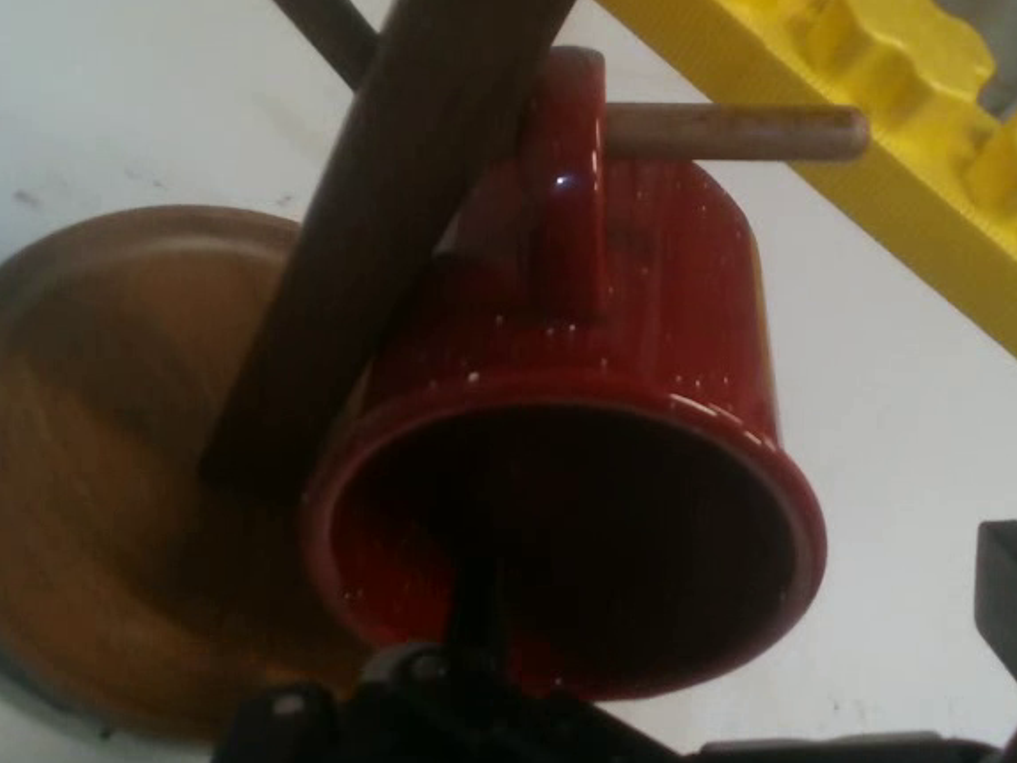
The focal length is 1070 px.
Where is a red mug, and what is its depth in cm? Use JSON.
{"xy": [572, 373], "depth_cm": 17.4}
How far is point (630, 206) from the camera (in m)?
0.21
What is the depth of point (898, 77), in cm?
74.5
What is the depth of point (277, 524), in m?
0.27
